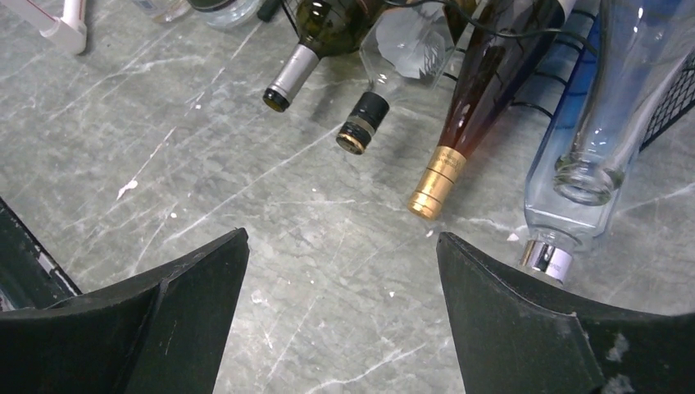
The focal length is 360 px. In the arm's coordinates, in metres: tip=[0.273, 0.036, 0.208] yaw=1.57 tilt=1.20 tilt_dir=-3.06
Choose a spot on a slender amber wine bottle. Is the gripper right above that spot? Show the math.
Slender amber wine bottle: pixel (500, 61)
Going straight down, the gripper lands at: (394, 282)
Gap right in the image: about 0.109 m
Gap up in the image: about 0.184 m
Image right, in the arm's axes = (cos(yaw), sin(yaw)) = (cos(1.57), sin(1.57)) = (0.001, 1.000)
Image up, in the arm's axes = (-sin(yaw), cos(yaw)) = (-1.000, 0.001)
Move = gap right * image right + gap up * image up = 0.109 * (0.001, 1.000) + 0.184 * (-1.000, 0.001) = (-0.184, 0.109) m
New position = tip + move = (0.273, 0.036) + (-0.184, 0.109) = (0.089, 0.145) m
Distance to move = sqrt((-0.184)^2 + 0.109^2) = 0.214 m
Lined up (within 0.02 m)? 0.214 >= 0.02, so no
